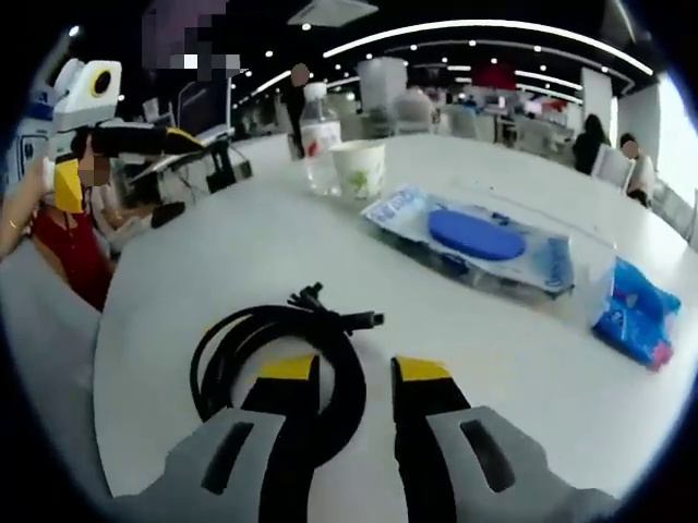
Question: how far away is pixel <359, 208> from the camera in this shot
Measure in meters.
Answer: 0.292 m

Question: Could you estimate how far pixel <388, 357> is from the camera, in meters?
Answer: 0.126 m

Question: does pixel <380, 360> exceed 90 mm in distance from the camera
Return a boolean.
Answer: True

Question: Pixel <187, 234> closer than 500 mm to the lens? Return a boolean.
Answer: True

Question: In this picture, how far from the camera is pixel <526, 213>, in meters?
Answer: 0.251 m

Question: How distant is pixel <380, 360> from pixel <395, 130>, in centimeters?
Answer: 296.2 cm

